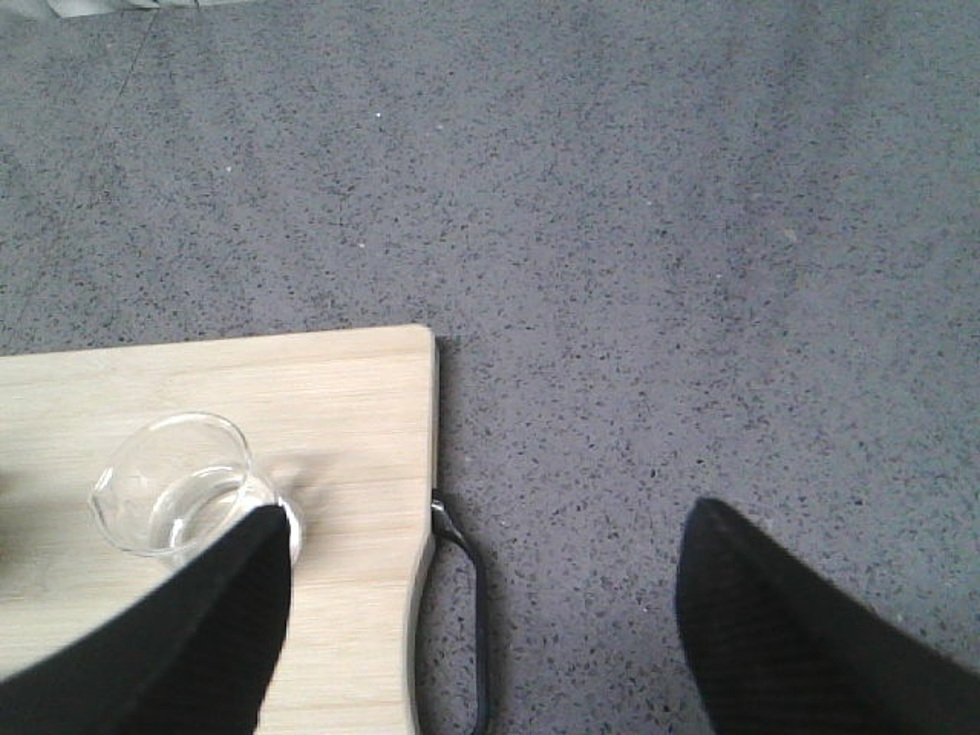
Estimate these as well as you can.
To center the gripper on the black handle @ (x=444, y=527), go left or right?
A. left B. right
A. left
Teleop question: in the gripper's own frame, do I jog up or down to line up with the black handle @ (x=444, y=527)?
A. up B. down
B. down
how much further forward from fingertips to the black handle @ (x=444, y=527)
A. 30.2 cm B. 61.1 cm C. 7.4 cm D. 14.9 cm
D. 14.9 cm
